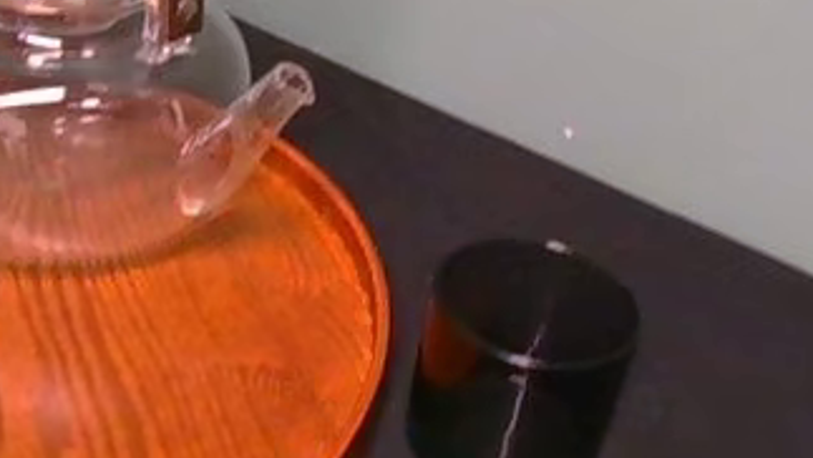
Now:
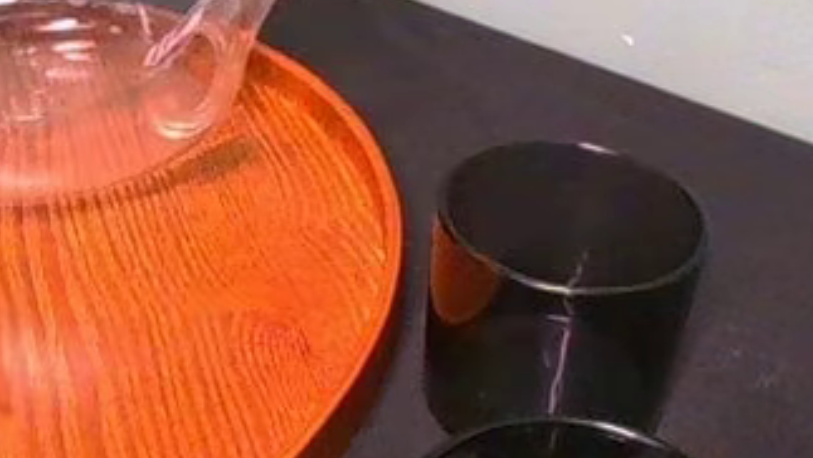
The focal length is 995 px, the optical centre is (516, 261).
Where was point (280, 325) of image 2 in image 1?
[288, 378]
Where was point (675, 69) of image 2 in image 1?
[608, 161]
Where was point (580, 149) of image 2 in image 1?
[546, 249]
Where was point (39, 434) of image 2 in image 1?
out of view
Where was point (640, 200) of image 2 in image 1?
[589, 289]
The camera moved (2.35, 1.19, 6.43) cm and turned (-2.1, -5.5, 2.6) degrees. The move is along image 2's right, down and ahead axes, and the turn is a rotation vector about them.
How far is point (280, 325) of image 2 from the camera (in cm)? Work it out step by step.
Same point in image 1: (288, 378)
Lens distortion: small
Corrected for the turn = (288, 378) rotated by (2.1, 5.5, -2.6) degrees = (392, 347)
Disparity in x = 392 - 280 = 112 px
Pixels from centre = 392 - 516 = -124 px
Depth = (focal length · move right - pixels from centre · move ahead) / disparity = (995 · 2.35 - (-124) · 6.43) / 112 = (2338.25 - (-797.32)) / 112 = 3135.57 / 112 = 28.0 cm
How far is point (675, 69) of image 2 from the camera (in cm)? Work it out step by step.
Same point in image 1: (608, 161)
Lens distortion: small
Corrected for the turn = (608, 161) rotated by (2.1, 5.5, -2.6) degrees = (701, 116)
Disparity in y = 116 - 69 = 47 px
Pixels from centre = 116 - 261 = -145 px
Depth = (focal length · move down - pixels from centre · move ahead) / disparity = (995 · 1.19 - (-145) · 6.43) / 47 = (1184.05 - (-932.35)) / 47 = 2116.4 / 47 = 45.0 cm
